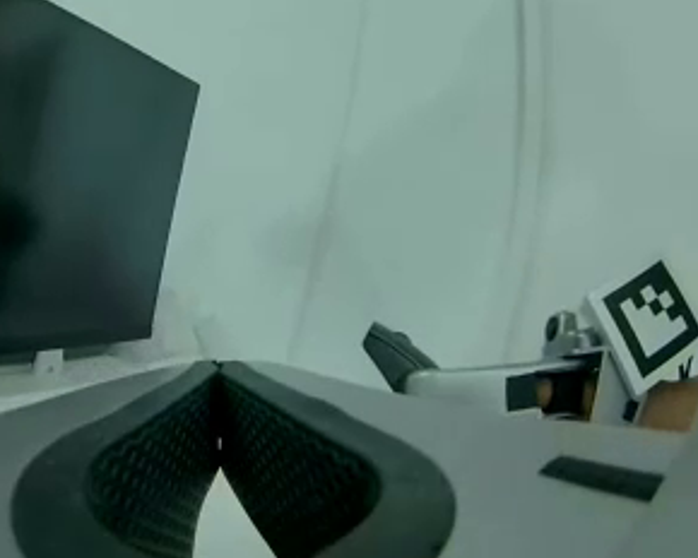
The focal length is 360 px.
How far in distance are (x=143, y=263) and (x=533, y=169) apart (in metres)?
0.545

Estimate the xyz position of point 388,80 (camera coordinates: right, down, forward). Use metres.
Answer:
(0.085, -0.329, 0.582)

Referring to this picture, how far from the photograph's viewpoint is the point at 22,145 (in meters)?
0.214

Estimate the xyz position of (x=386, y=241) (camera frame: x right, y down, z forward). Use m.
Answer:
(0.059, -0.057, 0.590)

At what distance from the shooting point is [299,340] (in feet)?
2.082

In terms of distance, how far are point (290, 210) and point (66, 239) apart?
40.8 centimetres

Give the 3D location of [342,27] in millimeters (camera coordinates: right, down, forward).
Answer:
(19, -471, 606)

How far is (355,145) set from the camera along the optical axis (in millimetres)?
603

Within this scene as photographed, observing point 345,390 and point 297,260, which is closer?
point 345,390

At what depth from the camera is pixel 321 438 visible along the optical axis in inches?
3.17

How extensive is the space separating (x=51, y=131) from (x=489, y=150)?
22.47 inches

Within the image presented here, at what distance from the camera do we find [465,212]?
55.2 centimetres

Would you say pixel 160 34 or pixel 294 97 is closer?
pixel 294 97

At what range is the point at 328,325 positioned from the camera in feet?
2.030

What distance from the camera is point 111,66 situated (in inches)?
10.77

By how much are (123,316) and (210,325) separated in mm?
310

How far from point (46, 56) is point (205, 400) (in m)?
0.337

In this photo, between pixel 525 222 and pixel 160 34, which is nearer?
pixel 525 222

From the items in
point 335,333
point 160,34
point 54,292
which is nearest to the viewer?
point 54,292

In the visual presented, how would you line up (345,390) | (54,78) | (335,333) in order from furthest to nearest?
1. (335,333)
2. (54,78)
3. (345,390)

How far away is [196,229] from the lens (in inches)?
28.11

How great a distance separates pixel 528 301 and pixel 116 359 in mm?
627

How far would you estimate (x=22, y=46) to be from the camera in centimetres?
18.0
